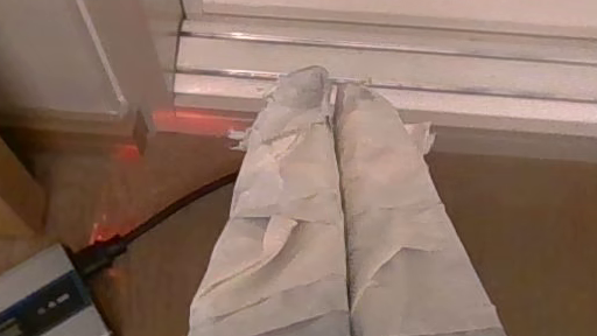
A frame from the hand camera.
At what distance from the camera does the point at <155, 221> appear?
approx. 72.9 cm
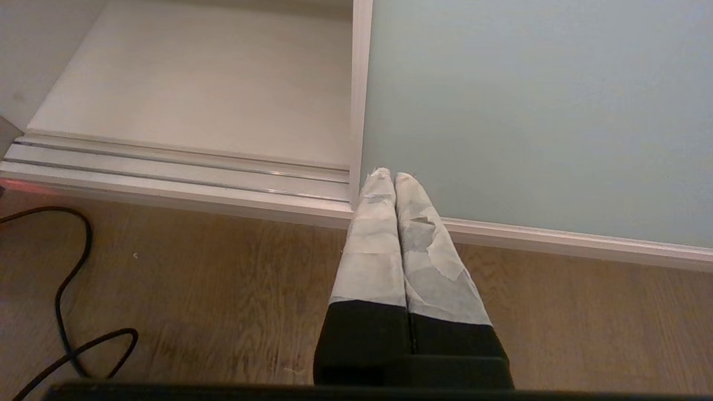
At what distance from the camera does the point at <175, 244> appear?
approx. 71.7 cm
